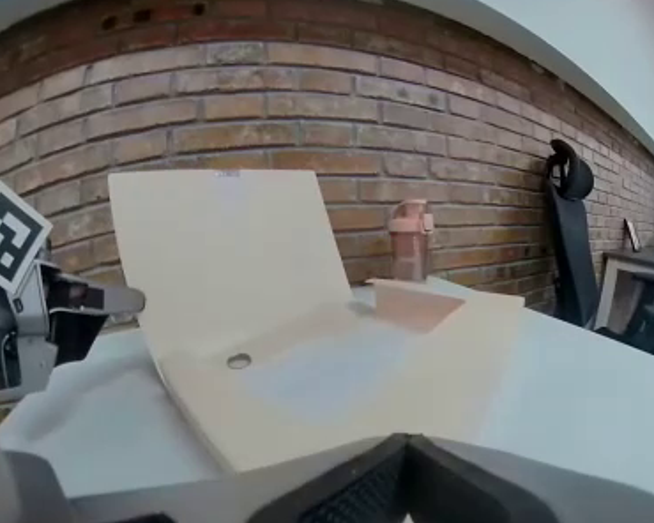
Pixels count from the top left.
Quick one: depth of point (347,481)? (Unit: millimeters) 64 millimeters
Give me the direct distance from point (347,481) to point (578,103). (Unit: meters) 1.383 meters
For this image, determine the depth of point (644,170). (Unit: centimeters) 95.1 centimeters
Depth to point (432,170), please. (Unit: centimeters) 61.9 centimeters
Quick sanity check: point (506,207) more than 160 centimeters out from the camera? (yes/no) No
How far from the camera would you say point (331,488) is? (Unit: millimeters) 60 millimeters
